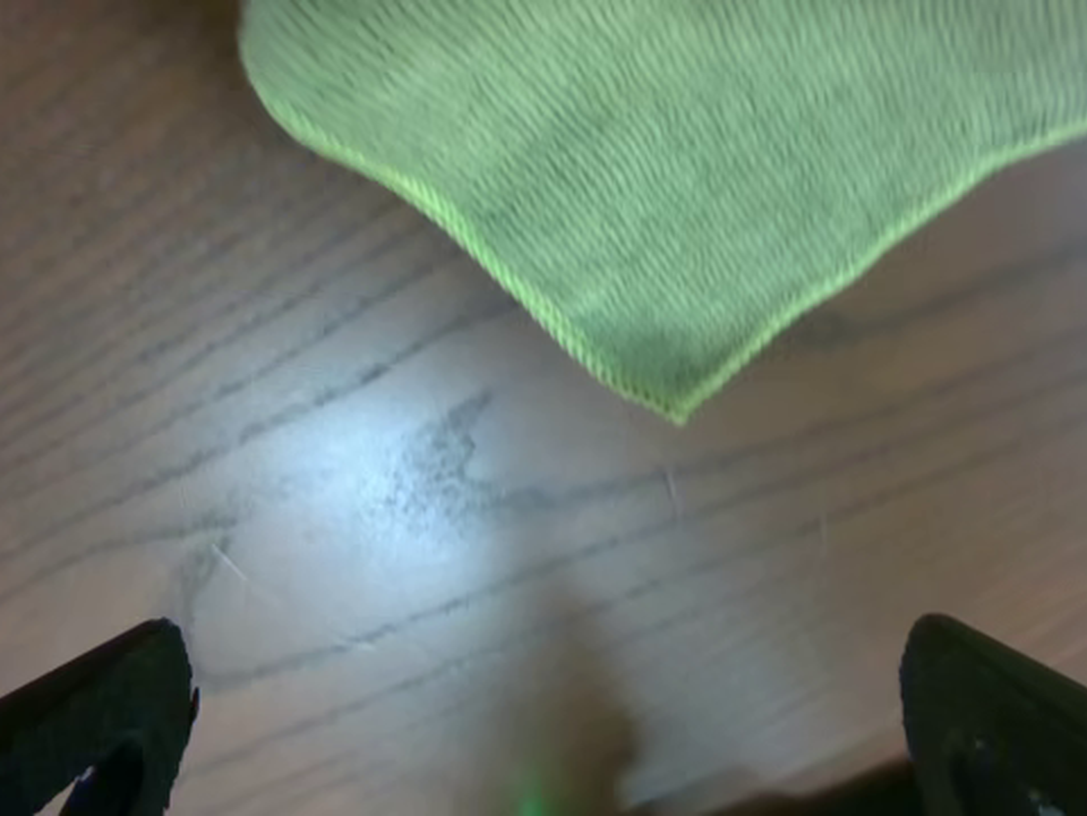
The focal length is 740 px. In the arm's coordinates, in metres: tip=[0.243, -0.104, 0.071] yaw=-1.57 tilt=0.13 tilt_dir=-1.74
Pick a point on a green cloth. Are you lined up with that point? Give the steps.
Green cloth: pixel (673, 157)
Going straight down, the gripper lands at: (491, 396)
Offset right in the picture ~ 0.037 m
Offset up in the picture ~ 0.054 m
Picture right, in the arm's axes = (cos(yaw), sin(yaw)) = (cos(-1.57), sin(-1.57)) = (0.001, -1.000)
Picture up, in the arm's axes = (-sin(yaw), cos(yaw)) = (1.000, 0.001)
Move = offset right * picture right + offset up * picture up = 0.037 * (0.001, -1.000) + 0.054 * (1.000, 0.001) = (0.054, -0.037) m
Target = tip + move = (0.243, -0.104) + (0.054, -0.037) = (0.297, -0.141) m
Distance to move = sqrt(0.054**2 + (-0.037)**2) = 0.065 m
Lined up (within 0.02 m)? 0.065 >= 0.02, so no
